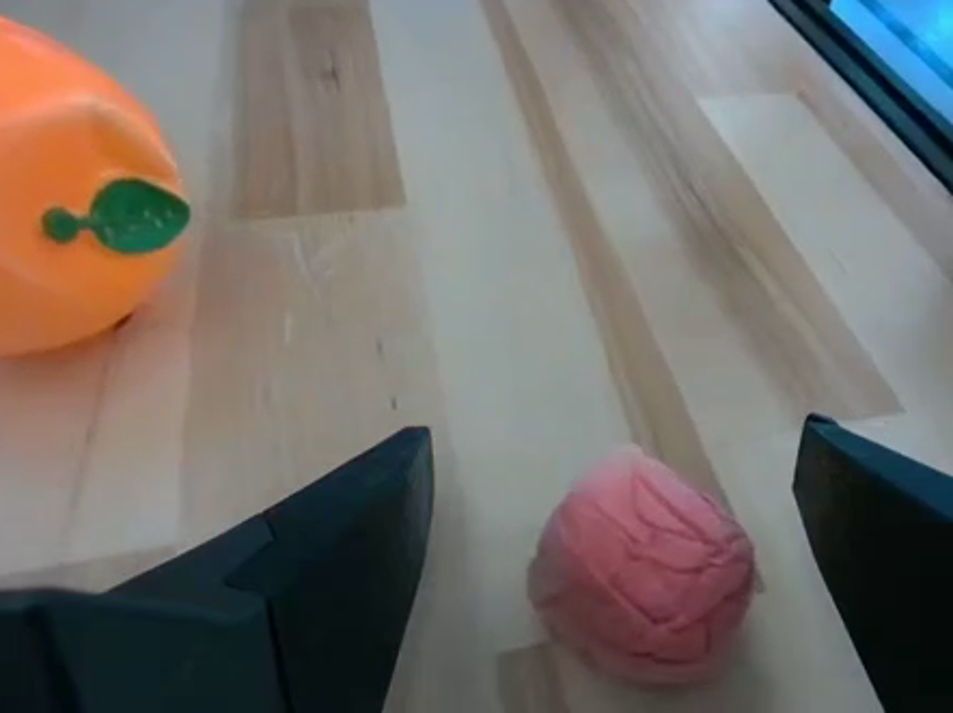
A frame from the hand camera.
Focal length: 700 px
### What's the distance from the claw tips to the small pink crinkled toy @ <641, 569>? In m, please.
0.024 meters from the fingertips.

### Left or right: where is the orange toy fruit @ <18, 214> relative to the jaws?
Left, that's it.

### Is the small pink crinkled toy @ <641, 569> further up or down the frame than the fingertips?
In the frame, the small pink crinkled toy @ <641, 569> appears further down.

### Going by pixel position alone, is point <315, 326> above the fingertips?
Yes.

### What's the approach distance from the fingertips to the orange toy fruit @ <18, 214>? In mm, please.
Around 6 millimeters forward.

